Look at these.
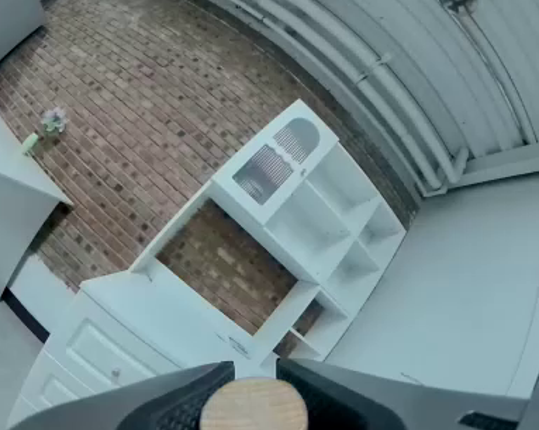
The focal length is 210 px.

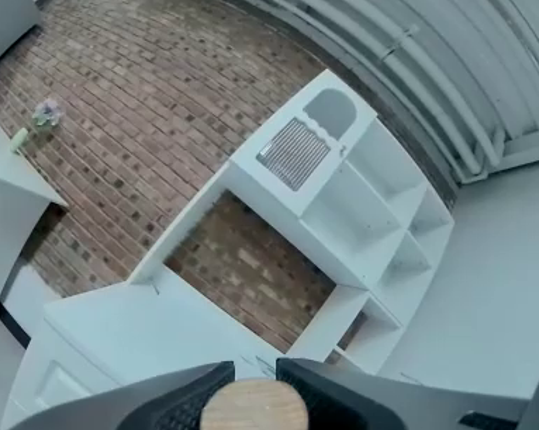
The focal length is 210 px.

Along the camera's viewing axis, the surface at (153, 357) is 0.325 metres out.
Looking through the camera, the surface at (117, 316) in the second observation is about 0.354 metres away.
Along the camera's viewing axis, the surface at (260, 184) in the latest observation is 0.698 metres out.
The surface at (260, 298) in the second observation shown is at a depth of 0.938 metres.
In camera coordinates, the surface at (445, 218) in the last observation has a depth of 1.052 metres.
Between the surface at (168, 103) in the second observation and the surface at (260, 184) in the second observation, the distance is 0.757 metres.
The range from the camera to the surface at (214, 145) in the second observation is 1.028 metres.
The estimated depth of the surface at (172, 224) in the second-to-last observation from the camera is 0.806 metres.
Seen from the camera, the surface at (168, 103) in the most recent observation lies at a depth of 1.006 metres.
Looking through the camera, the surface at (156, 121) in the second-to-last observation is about 1.150 metres away.
